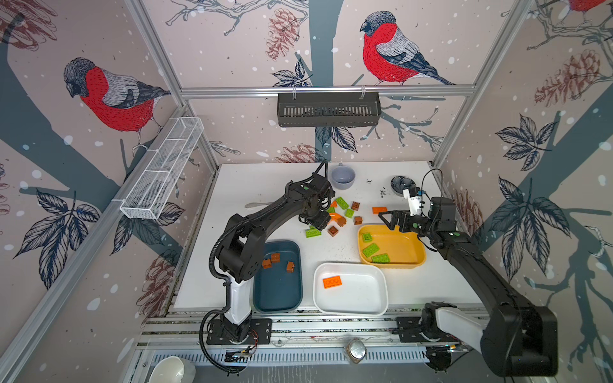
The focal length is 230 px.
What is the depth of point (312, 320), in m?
0.777
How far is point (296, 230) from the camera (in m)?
0.992
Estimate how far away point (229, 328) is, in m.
0.644
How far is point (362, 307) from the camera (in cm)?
78.7
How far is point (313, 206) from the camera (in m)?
0.704
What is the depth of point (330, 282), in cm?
83.9
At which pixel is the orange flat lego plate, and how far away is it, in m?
(329, 282), 0.839 m
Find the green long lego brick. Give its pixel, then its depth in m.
(384, 258), 0.897 m
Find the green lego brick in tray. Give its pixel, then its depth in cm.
(374, 248), 92.6 cm
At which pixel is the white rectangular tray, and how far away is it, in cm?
(339, 288), 83.0 cm
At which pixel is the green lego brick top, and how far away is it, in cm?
(341, 201), 108.4 cm
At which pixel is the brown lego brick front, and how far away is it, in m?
(332, 230), 0.968 m
